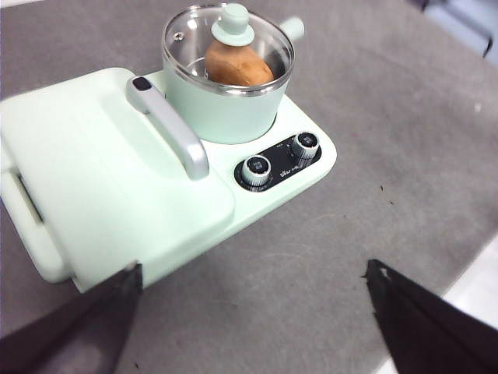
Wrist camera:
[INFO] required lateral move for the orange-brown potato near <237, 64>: left
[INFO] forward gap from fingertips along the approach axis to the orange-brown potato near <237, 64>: 337 millimetres
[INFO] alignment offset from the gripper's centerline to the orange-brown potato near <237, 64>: 21 millimetres left, 61 millimetres up
